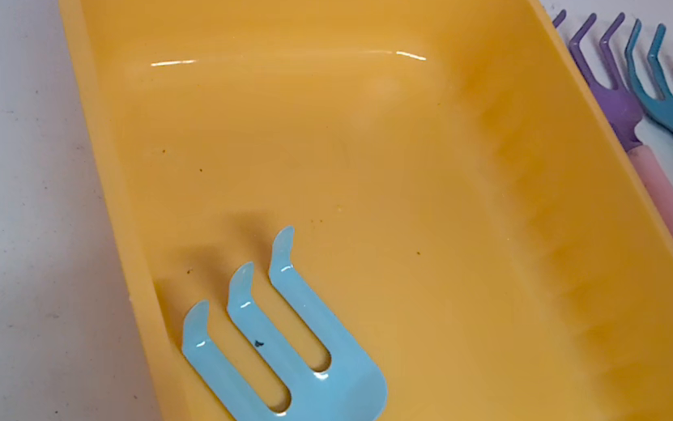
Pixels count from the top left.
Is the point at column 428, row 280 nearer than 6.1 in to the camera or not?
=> No
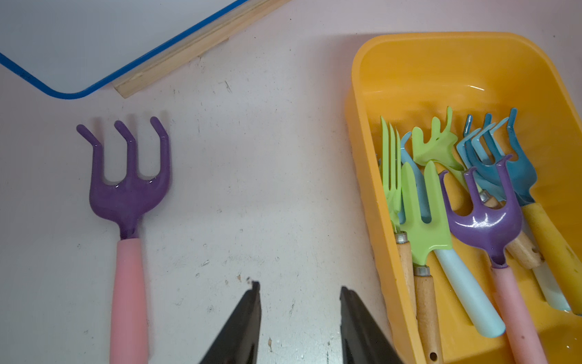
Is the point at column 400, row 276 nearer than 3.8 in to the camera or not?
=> No
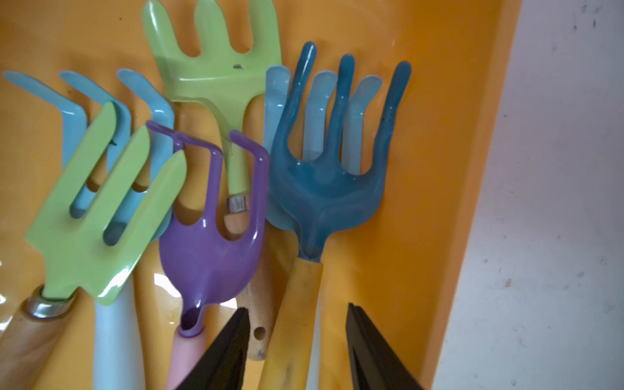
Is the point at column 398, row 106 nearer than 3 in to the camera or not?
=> No
